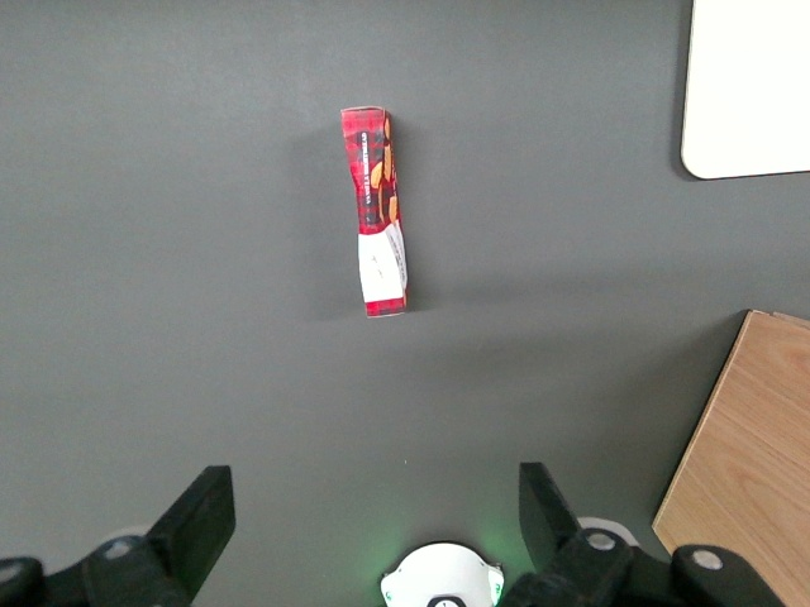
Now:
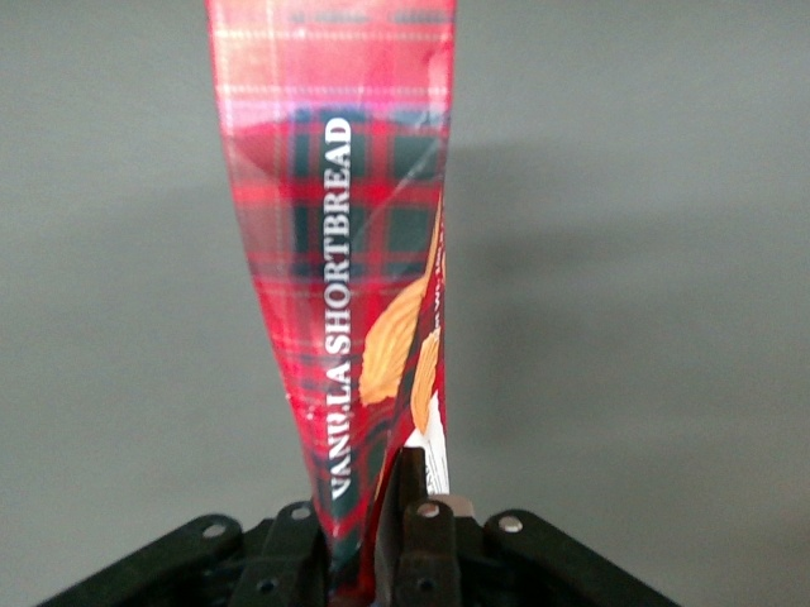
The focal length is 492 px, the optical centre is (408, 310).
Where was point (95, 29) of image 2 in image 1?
[214, 31]
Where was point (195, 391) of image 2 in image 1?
[253, 255]
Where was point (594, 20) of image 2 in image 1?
[495, 38]
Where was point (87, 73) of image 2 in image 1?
[207, 56]
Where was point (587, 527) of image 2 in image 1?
[498, 359]
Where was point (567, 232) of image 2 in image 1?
[482, 161]
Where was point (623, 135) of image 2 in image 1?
[513, 105]
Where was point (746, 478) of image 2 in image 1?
[596, 328]
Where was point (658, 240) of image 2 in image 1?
[536, 169]
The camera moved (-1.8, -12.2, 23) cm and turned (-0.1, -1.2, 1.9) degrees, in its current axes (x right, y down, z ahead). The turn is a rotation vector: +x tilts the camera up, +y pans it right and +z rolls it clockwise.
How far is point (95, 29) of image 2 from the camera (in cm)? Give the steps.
In image 1: (214, 31)
Lens distortion: small
With the camera's turn undone = (214, 31) rotated by (0.1, 1.2, -1.9) degrees = (217, 39)
Parallax in x = 217 - 95 = 122 px
Pixels from centre = 217 - 408 = -191 px
Depth = (focal length * move right - pixels from centre * move ahead) / parallax = (492 * (-1.8) - (-191) * 23) / 122 = (-885.6 - (-4393)) / 122 = 3507.4 / 122 = 28.7 cm
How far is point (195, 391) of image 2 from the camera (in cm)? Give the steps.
In image 1: (253, 255)
Lens distortion: small
With the camera's turn undone = (253, 255) rotated by (0.1, 1.2, -1.9) degrees = (262, 259)
Parallax in y = 259 - 391 = -132 px
Pixels from centre = 259 - 310 = -51 px
Depth = (focal length * move down - pixels from centre * move ahead) / parallax = (492 * (-12.2) - (-51) * 23) / (-132) = (-6002.4 - (-1173)) / (-132) = -4829.4 / (-132) = 36.6 cm
